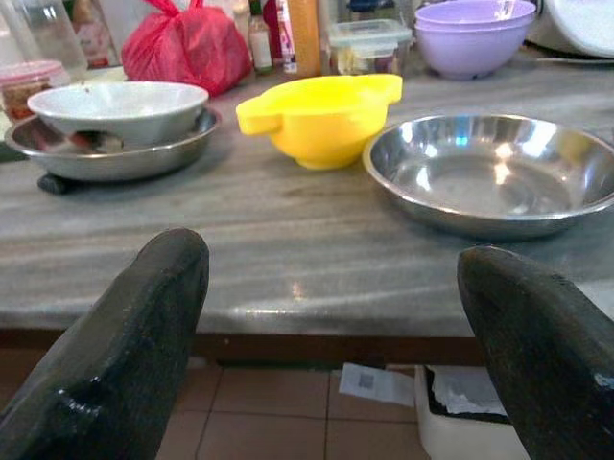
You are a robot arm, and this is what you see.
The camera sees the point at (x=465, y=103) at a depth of 435 mm.
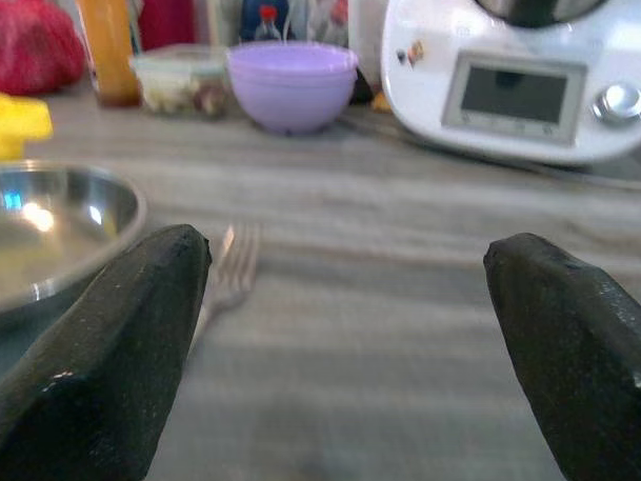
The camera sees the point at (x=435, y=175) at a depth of 386 mm.
